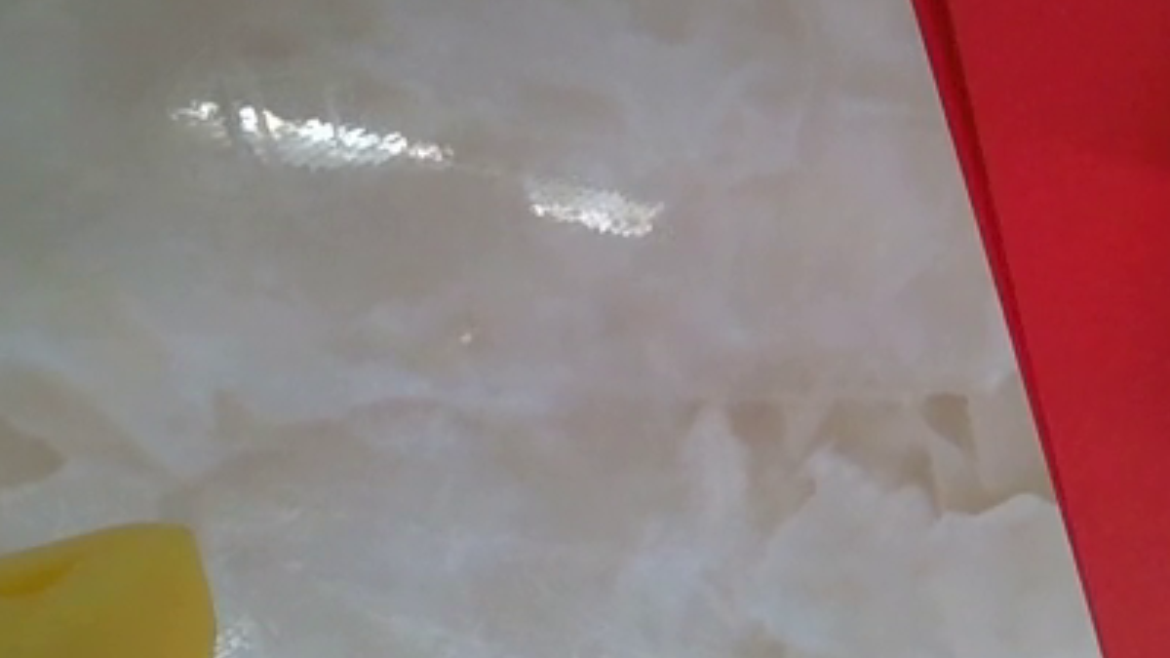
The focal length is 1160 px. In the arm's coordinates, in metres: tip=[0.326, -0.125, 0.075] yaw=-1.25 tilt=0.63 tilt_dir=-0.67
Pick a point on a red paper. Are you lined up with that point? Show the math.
Red paper: pixel (1142, 42)
Where the gripper would land, going straight down: (452, 384)
Error right in the picture ≈ 0.122 m
Error up in the picture ≈ 0.044 m
Picture right, in the arm's axes = (cos(yaw), sin(yaw)) = (cos(-1.25), sin(-1.25)) = (0.315, -0.949)
Picture up, in the arm's axes = (-sin(yaw), cos(yaw)) = (0.949, 0.315)
Move = error right · picture right + error up · picture up = 0.122 · (0.315, -0.949) + 0.044 · (0.949, 0.315) = (0.080, -0.102) m
Goal = tip + move = (0.326, -0.125) + (0.080, -0.102) = (0.406, -0.227) m
Length of the move = √(0.080² + (-0.102)²) = 0.130 m
Lined up (within 0.02 m)? 0.130 ≥ 0.02, so no
